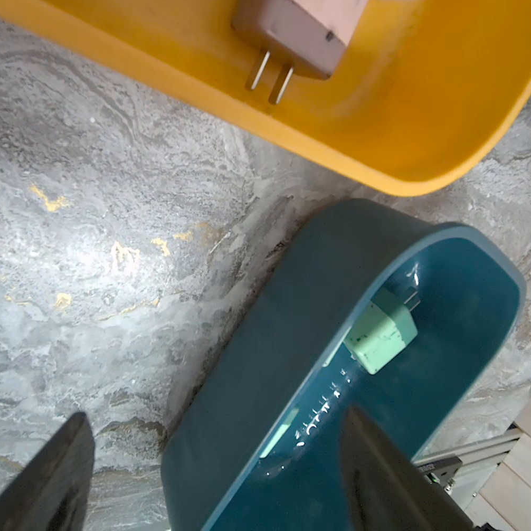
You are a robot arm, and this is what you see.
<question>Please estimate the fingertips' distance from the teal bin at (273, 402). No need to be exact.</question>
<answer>3 inches</answer>
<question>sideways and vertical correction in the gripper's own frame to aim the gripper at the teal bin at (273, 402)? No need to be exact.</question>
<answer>right by 1 inch; down by 2 inches</answer>
